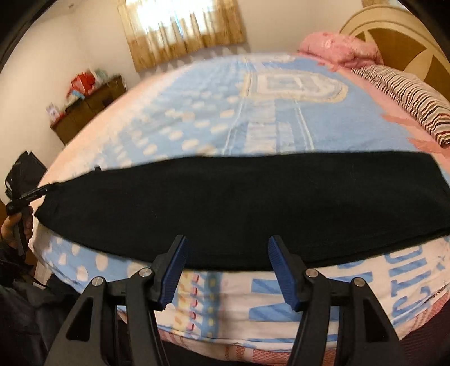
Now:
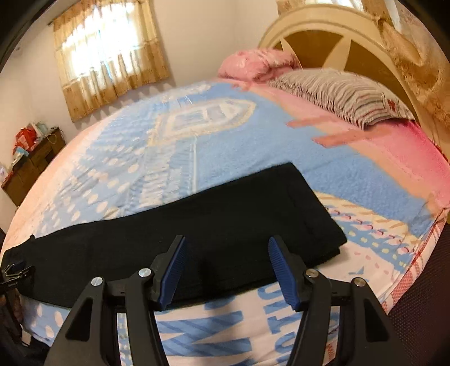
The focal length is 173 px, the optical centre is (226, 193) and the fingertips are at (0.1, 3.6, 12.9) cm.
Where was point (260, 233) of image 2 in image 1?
[391, 206]
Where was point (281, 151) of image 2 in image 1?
[384, 138]
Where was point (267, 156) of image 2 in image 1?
[374, 139]
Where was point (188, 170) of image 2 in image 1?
[299, 128]
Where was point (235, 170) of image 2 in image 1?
[350, 141]
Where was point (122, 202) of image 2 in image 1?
[221, 141]
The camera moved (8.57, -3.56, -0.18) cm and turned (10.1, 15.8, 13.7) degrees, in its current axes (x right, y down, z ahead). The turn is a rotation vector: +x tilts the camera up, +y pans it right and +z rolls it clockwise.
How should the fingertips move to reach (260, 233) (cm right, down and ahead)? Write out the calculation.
Same point in image 1: (391, 206)
Lens distortion: too large to triangulate
Estimated depth ≈ 14.2 cm
Right of the camera = (x - centre x) * depth / focal length = (260 - 226) * 14.2 / 173 = 2.8 cm
Down from the camera = (y - centre y) * depth / focal length = (233 - 193) * 14.2 / 173 = 3.3 cm
Offset = (right, down, depth) - fingertips = (2.8, 3.3, 14.2) - (0.1, 3.6, 12.9) = (2.7, -0.3, 1.3) cm
If I closed now, would that point be between the fingertips? maybe
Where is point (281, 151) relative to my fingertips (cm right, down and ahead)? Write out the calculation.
Same point in image 1: (384, 138)
Lens distortion: too large to triangulate
Estimated depth ≈ 26.3 cm
Right of the camera ≈ 8.8 cm
Down from the camera ≈ -6.9 cm
Offset = (right, down, depth) - fingertips = (8.8, -6.9, 26.3) - (0.1, 3.6, 12.9) = (8.7, -10.5, 13.4) cm
If I closed now, would that point be between the fingertips? no
